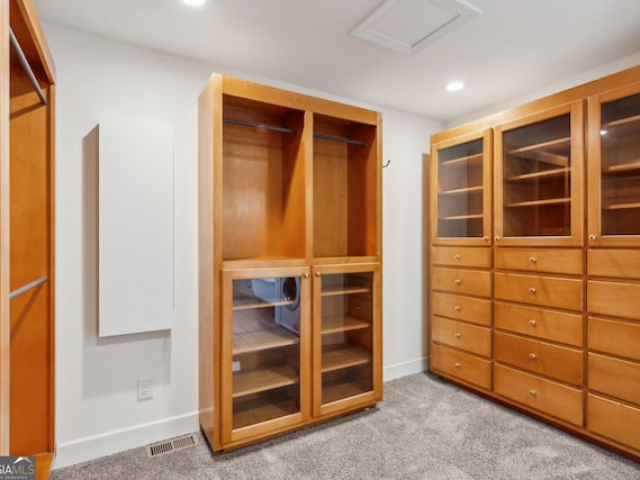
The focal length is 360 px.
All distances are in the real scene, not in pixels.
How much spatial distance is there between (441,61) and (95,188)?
2.30 meters

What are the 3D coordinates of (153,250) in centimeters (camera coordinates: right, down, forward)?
(-99, 6, 213)

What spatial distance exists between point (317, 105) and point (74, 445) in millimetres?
2460

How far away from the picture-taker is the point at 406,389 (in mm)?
2986

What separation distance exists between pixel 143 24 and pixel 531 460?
3.24 meters

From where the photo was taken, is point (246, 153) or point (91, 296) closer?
point (91, 296)

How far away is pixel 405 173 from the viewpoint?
332 cm

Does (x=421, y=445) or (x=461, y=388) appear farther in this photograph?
(x=461, y=388)

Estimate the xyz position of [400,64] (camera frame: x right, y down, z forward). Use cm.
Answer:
(55, -120, 243)

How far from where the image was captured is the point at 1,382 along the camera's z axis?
969 mm

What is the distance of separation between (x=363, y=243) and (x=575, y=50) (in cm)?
181

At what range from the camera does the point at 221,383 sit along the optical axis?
2.05m

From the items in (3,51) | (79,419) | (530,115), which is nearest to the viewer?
(3,51)

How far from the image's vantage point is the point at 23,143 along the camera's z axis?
5.84 ft

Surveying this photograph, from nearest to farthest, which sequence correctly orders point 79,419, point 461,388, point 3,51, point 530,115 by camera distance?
point 3,51 → point 79,419 → point 530,115 → point 461,388

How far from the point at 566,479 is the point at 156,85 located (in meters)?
3.20

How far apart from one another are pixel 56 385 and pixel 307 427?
1.48 metres

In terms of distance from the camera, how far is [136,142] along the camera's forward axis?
2075mm

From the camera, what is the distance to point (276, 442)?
87.0 inches

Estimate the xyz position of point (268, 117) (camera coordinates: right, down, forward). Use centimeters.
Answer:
(-36, -86, 250)

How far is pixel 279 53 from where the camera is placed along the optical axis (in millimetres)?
2284

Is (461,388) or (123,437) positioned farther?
(461,388)

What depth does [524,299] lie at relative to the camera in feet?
8.09
